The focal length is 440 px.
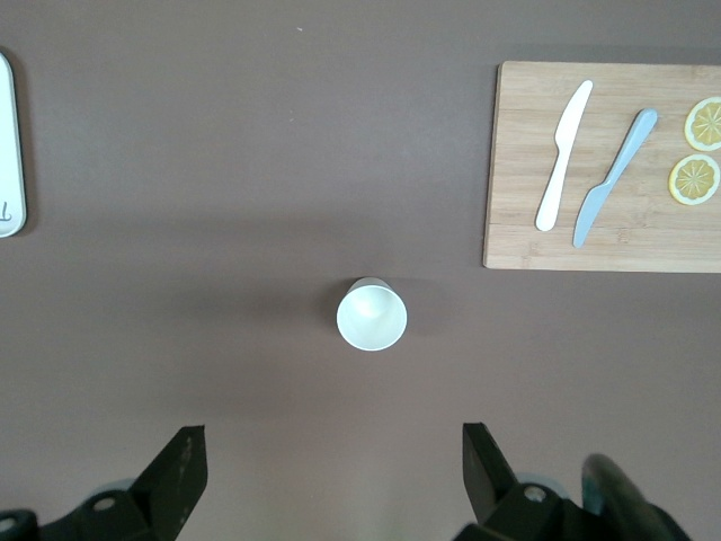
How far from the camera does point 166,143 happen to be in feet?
1.698

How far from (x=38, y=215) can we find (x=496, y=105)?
57.2 cm

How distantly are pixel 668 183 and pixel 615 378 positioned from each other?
0.859 feet

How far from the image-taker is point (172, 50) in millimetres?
495

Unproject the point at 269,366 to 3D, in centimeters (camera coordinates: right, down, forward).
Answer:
(-12.4, 12.6, 58.0)

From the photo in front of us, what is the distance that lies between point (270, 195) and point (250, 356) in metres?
0.213

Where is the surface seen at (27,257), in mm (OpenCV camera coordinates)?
(-423, -19, 545)

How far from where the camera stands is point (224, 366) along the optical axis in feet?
1.901

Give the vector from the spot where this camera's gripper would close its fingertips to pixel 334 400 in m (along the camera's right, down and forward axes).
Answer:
(-0.029, 0.115, 0.428)

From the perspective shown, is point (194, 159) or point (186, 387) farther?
point (186, 387)

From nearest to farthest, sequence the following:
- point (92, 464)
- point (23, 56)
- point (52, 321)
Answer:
point (23, 56)
point (52, 321)
point (92, 464)

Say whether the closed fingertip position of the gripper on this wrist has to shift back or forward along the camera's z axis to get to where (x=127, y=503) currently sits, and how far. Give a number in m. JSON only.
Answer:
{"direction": "back", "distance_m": 0.060}

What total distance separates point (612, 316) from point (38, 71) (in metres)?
0.762

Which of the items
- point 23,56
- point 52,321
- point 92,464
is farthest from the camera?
point 92,464

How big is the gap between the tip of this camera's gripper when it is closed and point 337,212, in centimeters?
39.8

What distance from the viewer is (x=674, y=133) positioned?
1.682 ft

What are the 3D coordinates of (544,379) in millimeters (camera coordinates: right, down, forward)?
(246, 145, 588)

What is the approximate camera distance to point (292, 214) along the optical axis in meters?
0.538

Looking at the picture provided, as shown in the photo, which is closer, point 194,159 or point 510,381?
point 194,159

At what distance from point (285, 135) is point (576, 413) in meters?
0.533

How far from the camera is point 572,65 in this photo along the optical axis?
1.627 feet

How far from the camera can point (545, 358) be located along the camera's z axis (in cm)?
58.2

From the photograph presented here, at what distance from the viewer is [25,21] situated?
1.598ft

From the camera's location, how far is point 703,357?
0.584 meters

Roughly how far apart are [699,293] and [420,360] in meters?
0.373

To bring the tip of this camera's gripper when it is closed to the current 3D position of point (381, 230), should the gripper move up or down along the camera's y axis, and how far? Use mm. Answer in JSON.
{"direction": "up", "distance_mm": 112}
